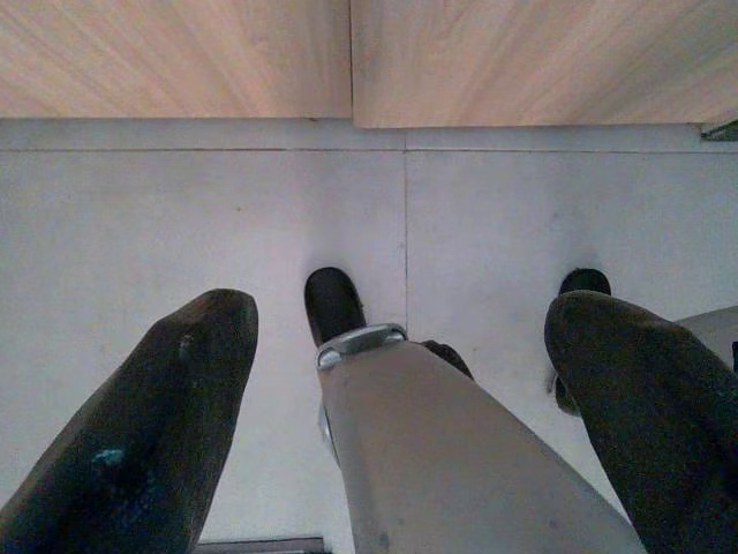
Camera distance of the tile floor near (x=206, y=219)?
24.7 inches.

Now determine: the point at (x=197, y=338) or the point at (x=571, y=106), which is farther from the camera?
The point at (x=571, y=106).

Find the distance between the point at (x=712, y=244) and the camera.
26.2 inches.

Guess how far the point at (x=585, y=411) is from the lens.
3.6 inches.

